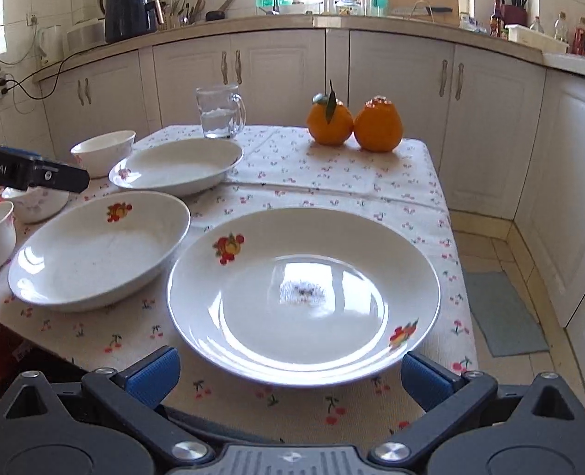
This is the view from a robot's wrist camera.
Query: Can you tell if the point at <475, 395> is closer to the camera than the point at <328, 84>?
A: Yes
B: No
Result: A
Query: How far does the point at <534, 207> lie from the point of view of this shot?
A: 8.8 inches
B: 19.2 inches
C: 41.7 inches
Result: C
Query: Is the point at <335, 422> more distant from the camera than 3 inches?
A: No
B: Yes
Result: B
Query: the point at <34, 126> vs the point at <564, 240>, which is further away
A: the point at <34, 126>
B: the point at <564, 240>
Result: A
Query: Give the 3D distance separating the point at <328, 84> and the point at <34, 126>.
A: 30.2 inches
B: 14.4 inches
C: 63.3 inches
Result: C
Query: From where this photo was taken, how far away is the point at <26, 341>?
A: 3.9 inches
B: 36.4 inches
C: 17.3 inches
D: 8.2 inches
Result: D
